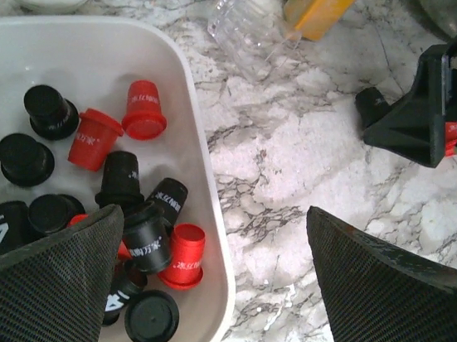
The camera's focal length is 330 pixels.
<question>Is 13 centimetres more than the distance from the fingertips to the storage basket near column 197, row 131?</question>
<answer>Yes.</answer>
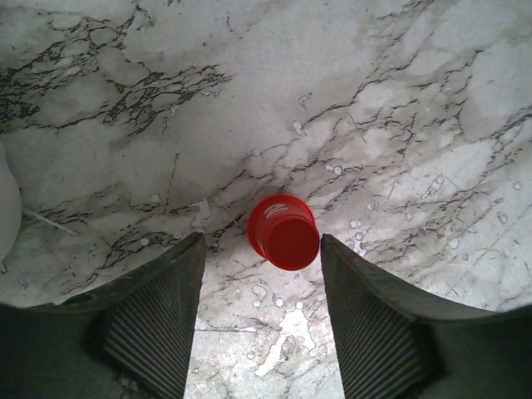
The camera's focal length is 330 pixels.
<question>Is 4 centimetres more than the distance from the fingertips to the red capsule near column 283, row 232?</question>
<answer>Yes.</answer>
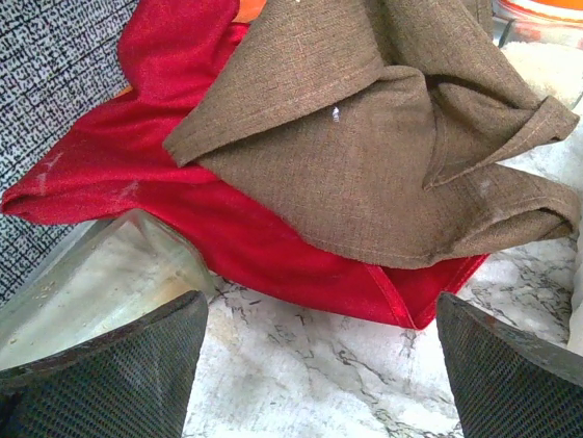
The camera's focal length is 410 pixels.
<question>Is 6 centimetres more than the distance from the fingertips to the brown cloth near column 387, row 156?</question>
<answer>No.</answer>
